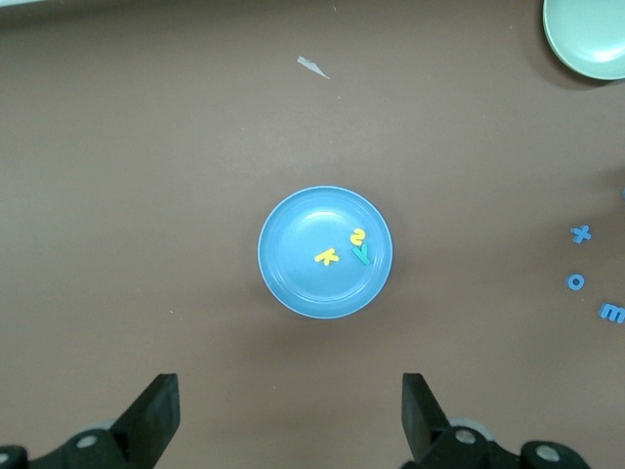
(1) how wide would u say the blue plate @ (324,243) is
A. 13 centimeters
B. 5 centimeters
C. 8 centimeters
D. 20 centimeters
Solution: D. 20 centimeters
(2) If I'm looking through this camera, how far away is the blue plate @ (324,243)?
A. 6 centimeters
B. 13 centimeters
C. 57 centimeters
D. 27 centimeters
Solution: C. 57 centimeters
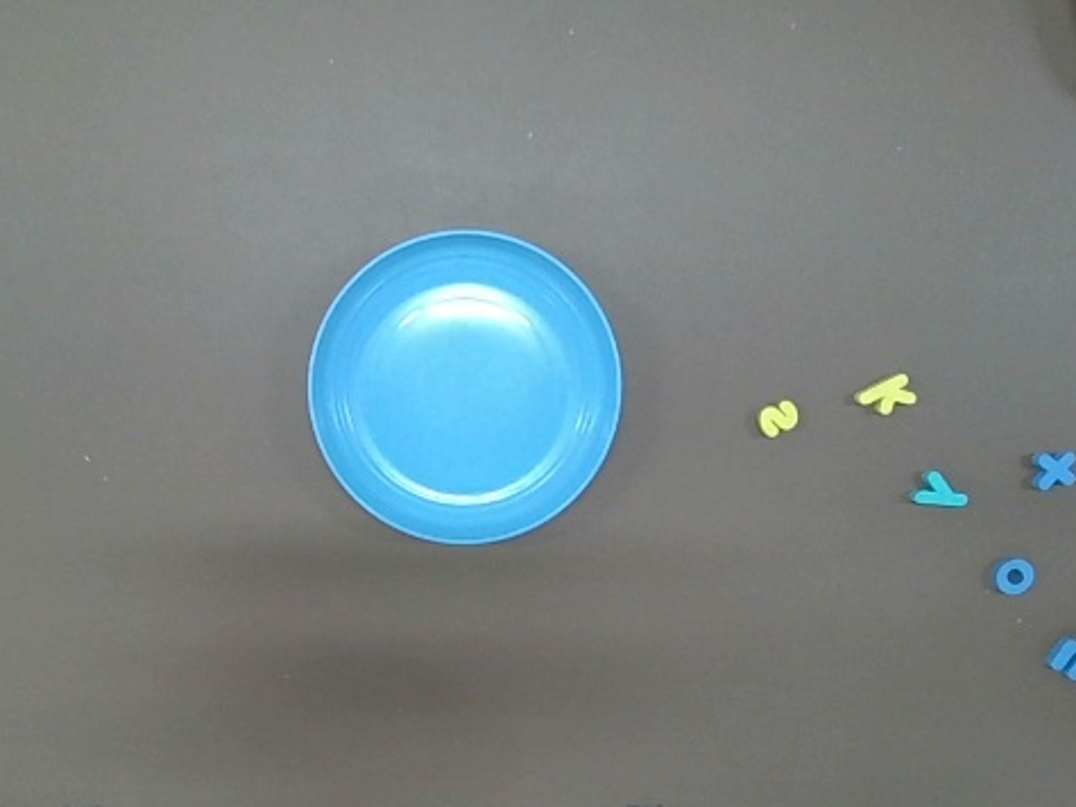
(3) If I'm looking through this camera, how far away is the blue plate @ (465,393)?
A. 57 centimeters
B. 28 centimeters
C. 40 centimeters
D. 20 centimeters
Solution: A. 57 centimeters
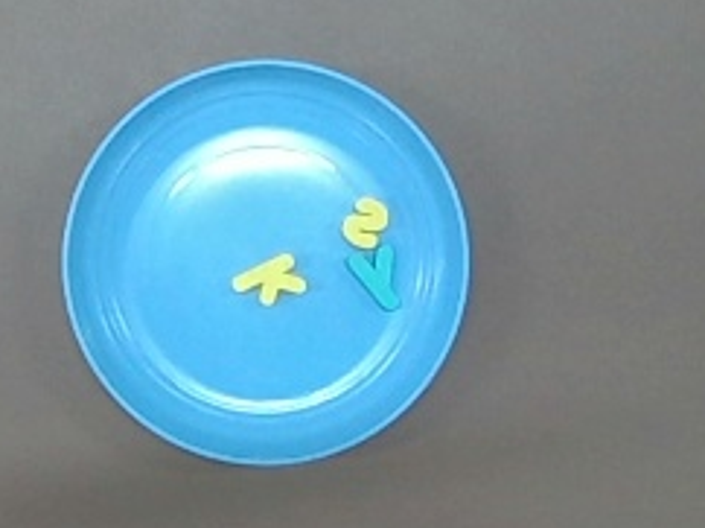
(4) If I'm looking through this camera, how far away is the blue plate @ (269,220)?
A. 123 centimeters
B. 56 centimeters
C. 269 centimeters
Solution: B. 56 centimeters
